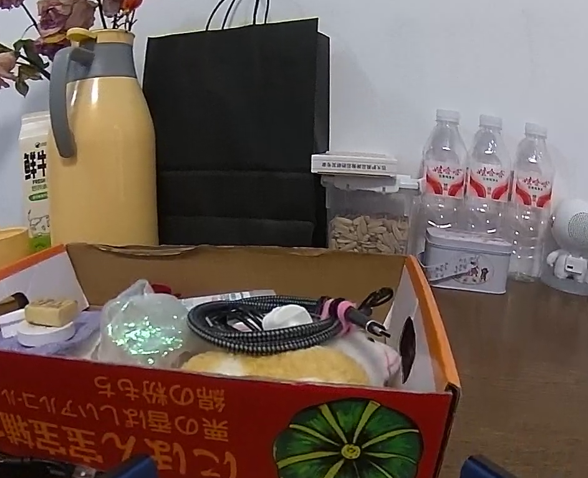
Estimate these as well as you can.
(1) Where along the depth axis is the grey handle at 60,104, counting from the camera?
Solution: about 43.7 cm
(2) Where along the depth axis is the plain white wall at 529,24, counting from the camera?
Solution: about 57.5 cm
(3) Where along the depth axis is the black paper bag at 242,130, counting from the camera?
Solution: about 59.0 cm
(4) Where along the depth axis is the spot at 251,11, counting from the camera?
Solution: about 66.1 cm
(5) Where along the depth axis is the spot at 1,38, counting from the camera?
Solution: about 76.0 cm
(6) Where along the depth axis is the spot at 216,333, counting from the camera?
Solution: about 22.9 cm
